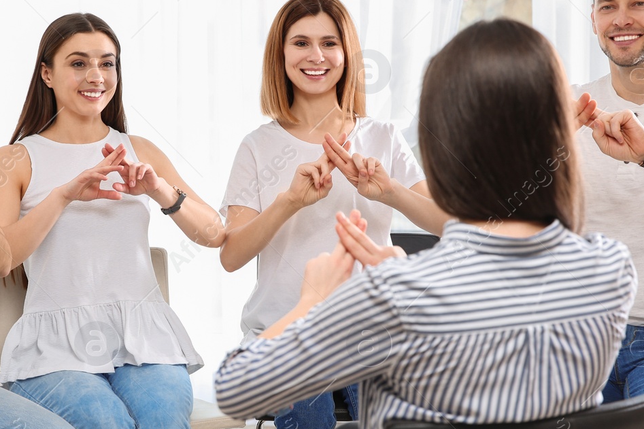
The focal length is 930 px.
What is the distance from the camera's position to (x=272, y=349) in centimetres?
116

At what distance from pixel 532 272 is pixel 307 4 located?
1417 millimetres

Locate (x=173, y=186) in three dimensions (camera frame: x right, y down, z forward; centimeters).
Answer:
(-37, -7, 233)

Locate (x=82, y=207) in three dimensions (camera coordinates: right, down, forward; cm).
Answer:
(-58, -2, 223)

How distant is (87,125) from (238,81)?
4.26 feet

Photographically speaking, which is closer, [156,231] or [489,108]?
[489,108]

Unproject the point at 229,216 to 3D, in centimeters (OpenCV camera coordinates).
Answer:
(-24, 1, 237)

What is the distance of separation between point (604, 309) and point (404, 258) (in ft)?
0.84

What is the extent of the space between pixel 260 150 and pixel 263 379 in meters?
1.31

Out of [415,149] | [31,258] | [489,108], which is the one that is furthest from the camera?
[415,149]

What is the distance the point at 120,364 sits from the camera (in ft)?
7.02

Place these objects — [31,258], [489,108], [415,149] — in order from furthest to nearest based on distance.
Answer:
[415,149] > [31,258] > [489,108]

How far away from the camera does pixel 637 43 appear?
7.54 feet

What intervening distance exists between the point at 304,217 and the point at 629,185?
0.77m

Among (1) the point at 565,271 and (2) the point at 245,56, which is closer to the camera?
(1) the point at 565,271

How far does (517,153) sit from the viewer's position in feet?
3.80

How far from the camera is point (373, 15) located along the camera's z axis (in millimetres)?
3427

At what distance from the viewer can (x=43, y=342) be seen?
209cm

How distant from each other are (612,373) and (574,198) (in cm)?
112

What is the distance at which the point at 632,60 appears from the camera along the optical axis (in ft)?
7.57

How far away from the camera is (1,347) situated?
2.22 m

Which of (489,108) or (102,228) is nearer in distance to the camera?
(489,108)

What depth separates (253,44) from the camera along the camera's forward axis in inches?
140
